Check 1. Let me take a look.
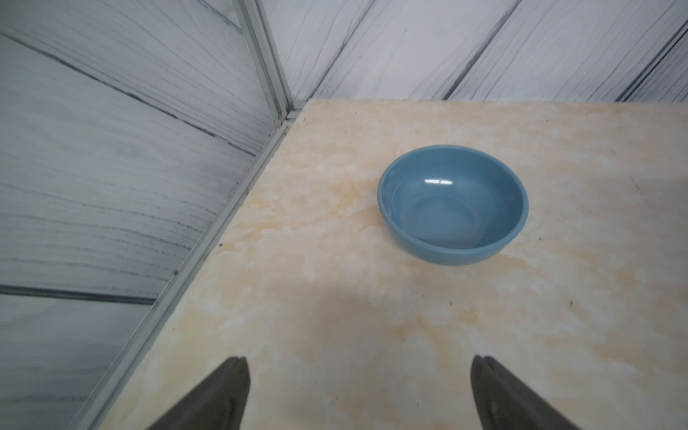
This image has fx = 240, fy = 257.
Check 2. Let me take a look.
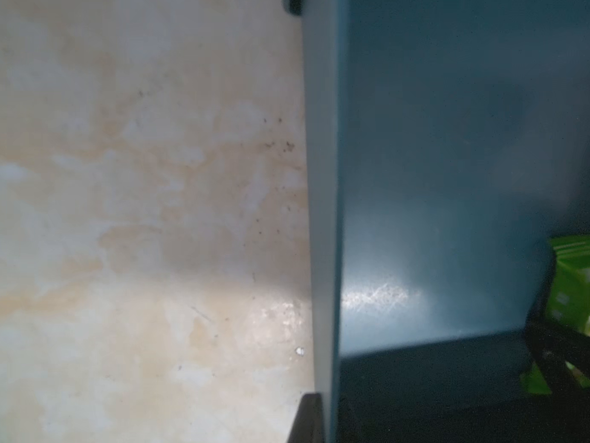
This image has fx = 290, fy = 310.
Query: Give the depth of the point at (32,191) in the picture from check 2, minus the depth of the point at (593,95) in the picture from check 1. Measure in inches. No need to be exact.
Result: -9
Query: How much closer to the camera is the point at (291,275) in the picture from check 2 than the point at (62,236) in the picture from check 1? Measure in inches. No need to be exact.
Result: 4
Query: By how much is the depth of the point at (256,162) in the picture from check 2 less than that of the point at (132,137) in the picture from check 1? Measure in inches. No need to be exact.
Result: 6
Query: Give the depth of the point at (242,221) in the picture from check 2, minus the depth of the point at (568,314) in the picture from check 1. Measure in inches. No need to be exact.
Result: -3
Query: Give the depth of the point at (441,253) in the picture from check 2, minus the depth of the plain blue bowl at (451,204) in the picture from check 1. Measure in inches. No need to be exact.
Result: -5
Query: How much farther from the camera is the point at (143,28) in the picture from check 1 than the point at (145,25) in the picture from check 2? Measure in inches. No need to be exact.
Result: 6
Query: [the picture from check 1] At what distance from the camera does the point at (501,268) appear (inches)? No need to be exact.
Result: 8
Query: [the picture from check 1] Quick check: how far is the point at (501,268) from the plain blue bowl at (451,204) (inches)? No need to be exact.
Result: 3
